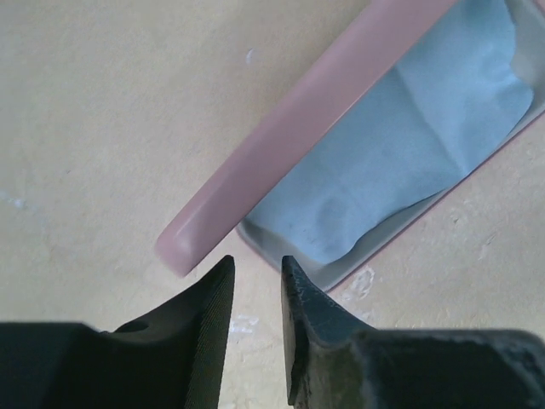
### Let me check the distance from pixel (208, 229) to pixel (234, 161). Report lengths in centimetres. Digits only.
2.1

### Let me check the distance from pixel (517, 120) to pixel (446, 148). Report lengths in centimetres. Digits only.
3.2

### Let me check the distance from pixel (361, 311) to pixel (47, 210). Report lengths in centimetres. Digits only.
19.2

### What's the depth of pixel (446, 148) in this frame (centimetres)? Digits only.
16.0

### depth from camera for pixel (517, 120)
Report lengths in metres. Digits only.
0.151

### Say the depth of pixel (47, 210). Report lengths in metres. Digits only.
0.190

